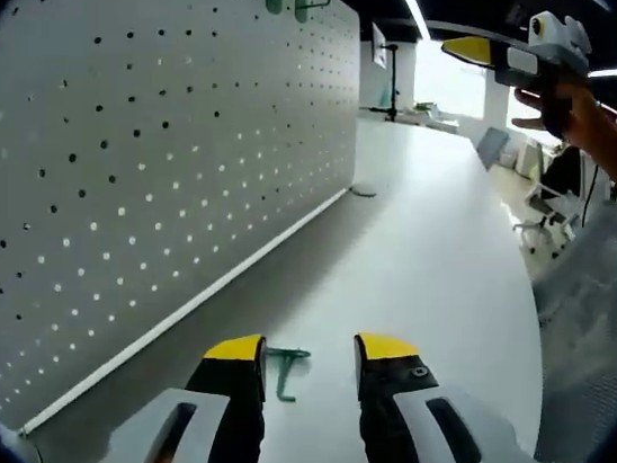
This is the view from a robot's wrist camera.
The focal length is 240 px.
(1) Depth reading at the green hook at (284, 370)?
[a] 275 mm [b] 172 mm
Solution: b
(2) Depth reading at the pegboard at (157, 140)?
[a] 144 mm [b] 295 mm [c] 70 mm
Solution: a
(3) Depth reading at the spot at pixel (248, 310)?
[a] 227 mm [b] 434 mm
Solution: a
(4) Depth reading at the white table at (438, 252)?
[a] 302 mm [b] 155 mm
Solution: a
